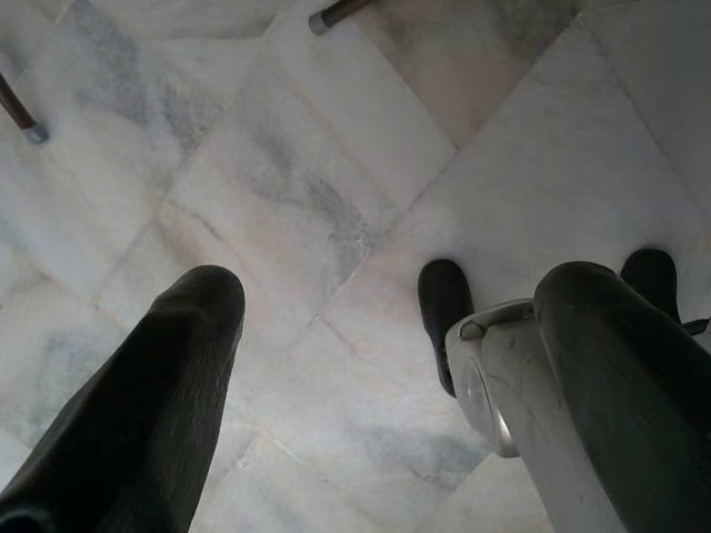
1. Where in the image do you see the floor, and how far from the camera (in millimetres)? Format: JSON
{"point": [277, 167], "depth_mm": 598}
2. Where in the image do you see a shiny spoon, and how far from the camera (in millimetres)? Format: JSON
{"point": null, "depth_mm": null}
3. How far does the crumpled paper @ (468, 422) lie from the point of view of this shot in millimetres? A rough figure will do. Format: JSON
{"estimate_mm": null}
